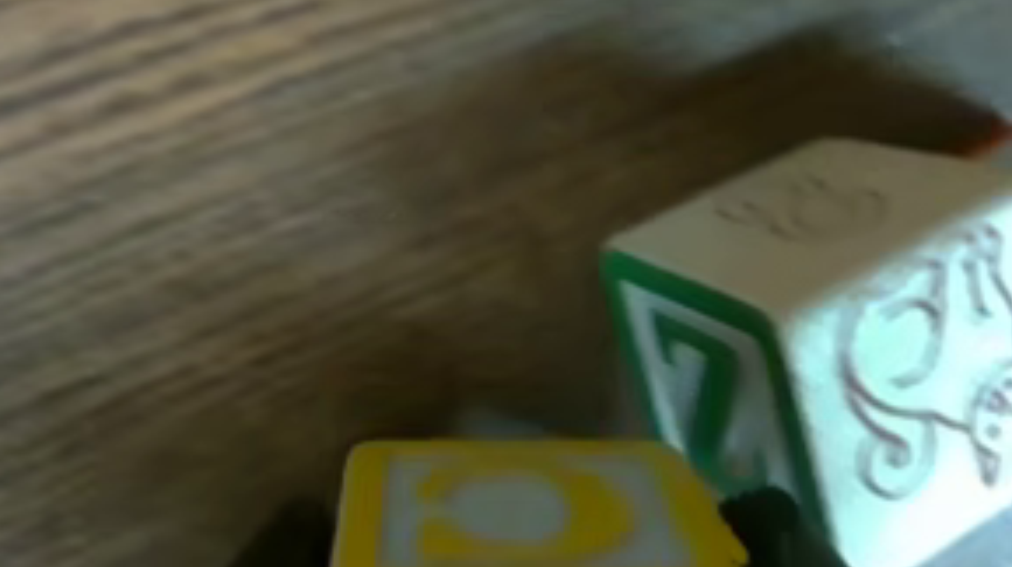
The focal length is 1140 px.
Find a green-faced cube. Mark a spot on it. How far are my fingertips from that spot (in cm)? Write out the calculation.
Where the fingertips would meet: at (536, 559), depth ≈ 9.5 cm
Green-faced cube: at (835, 295), depth ≈ 9.4 cm
Ahead = object depth - fingertip depth = 9.4 - 9.5 = -0.1 cm
Right of the fingertips ≈ 2.5 cm
Down from the fingertips ≈ -2.2 cm
Total distance = √(ahead² + right² + down²) = √((-0.1)² + 2.5² + (-2.2)²) = 3.3 cm
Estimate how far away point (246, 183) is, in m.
0.102
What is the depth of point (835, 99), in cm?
13.1
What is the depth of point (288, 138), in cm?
10.4
